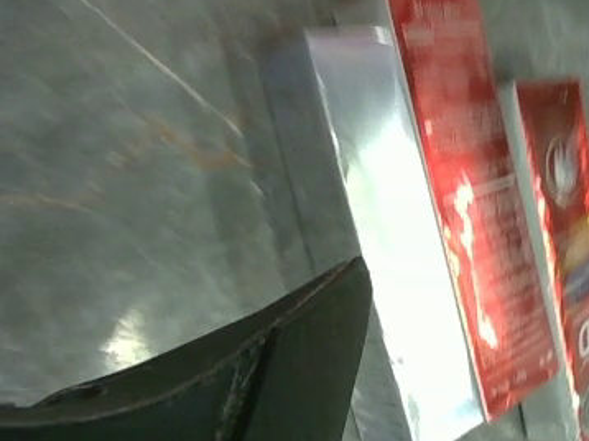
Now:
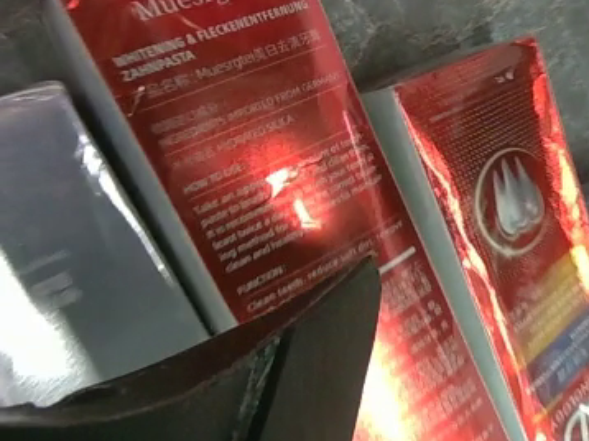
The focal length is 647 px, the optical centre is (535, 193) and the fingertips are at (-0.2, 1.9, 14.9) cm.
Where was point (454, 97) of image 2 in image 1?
[539, 100]
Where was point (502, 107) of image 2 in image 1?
[560, 115]
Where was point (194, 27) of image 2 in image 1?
[435, 23]
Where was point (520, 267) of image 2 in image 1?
[562, 213]
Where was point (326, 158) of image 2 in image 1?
[481, 115]
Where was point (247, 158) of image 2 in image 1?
[448, 101]
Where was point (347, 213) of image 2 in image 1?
[488, 147]
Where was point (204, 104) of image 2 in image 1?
[434, 65]
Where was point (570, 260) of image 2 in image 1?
[586, 219]
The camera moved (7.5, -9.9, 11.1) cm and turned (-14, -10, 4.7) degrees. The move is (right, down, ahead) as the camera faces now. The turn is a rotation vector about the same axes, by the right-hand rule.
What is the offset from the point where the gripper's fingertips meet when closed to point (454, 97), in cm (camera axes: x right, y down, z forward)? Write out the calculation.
Same point in image 1: (539, 100)
Lens distortion: small
With the camera's turn undone = (539, 100) rotated by (14, 10, -4.7) degrees = (643, -79)
Parallax in x = 643 - 454 = 189 px
Pixels from centre = 643 - 535 = 108 px
Depth = (focal length * move right - pixels from centre * move ahead) / parallax = (647 * 7.5 - 108 * 11.1) / 189 = (4852.5 - 1198.8) / 189 = 3653.7 / 189 = 19.3 cm
Right of the camera = (x - centre x) * depth / focal length = (454 - 535) * 19.3 / 647 = -2.4 cm
Down from the camera = (y - centre y) * depth / focal length = (97 - 193) * 19.3 / 647 = -2.9 cm
From the fingertips = (right, down, depth) - fingertips = (-2.4, -2.9, 19.3) - (-0.2, 1.9, 14.9) = (-2.2, -4.8, 4.4) cm
If I closed now, would that point be between the fingertips? no
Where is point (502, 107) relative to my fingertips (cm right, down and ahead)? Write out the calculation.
Same point in image 1: (560, 115)
Lens distortion: small
With the camera's turn undone = (560, 115) rotated by (14, 10, -4.7) degrees = (667, -65)
Parallax in y = -65 - 107 = -172 px
Pixels from centre = -65 - 193 = -258 px
Depth = (focal length * move down - pixels from centre * move ahead) / parallax = (647 * (-9.9) - (-258) * 11.1) / (-172) = (-6405.3 - (-2863.8)) / (-172) = -3541.5 / (-172) = 20.6 cm
Right of the camera = (x - centre x) * depth / focal length = (502 - 535) * 20.6 / 647 = -1.1 cm
Down from the camera = (y - centre y) * depth / focal length = (107 - 193) * 20.6 / 647 = -2.7 cm
From the fingertips = (right, down, depth) - fingertips = (-1.1, -2.7, 20.6) - (-0.2, 1.9, 14.9) = (-0.9, -4.6, 5.7) cm
If I closed now, would that point be between the fingertips? no
